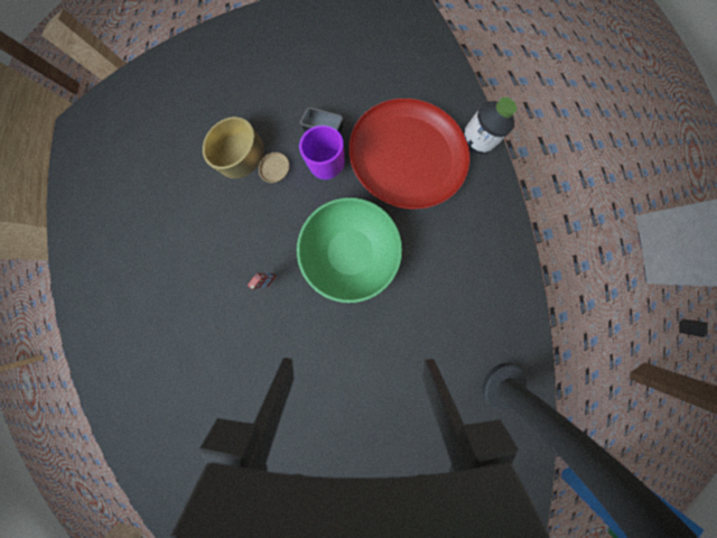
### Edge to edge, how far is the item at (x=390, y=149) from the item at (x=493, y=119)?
0.009 metres

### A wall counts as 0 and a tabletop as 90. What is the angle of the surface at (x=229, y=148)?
89 deg

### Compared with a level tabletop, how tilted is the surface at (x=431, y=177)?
0 deg

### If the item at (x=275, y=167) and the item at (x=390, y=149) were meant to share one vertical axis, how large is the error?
0.236 metres

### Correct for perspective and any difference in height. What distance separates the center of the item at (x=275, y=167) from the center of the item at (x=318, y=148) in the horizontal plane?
0.093 metres

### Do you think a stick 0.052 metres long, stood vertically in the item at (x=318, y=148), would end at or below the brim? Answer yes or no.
yes

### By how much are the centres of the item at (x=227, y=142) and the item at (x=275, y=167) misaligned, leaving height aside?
0.081 metres

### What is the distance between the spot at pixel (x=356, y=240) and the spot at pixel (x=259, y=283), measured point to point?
0.171 metres

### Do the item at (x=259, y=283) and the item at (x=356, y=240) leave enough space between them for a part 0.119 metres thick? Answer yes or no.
no

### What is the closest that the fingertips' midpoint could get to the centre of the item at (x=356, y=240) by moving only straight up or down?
0.085 metres

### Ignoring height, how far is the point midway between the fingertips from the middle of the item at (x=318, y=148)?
0.245 metres

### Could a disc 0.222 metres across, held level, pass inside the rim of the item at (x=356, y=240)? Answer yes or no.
no

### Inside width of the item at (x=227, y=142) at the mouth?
0.091 metres

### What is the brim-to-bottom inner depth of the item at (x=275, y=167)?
0.008 metres

